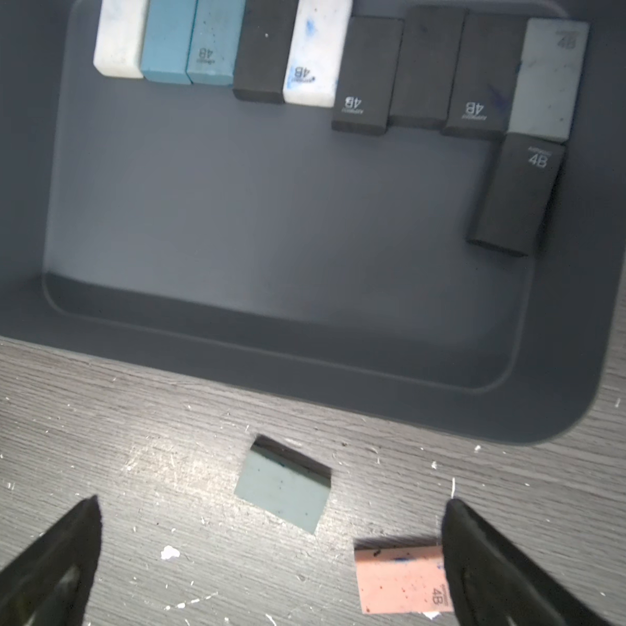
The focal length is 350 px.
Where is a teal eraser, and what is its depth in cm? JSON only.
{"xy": [167, 22], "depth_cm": 17.1}
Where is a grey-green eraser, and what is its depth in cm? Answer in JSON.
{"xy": [279, 485], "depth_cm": 17.7}
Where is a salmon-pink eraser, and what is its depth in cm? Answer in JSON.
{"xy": [400, 575], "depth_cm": 16.7}
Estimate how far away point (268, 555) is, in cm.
18.9
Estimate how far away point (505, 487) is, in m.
0.17
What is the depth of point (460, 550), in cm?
8.1
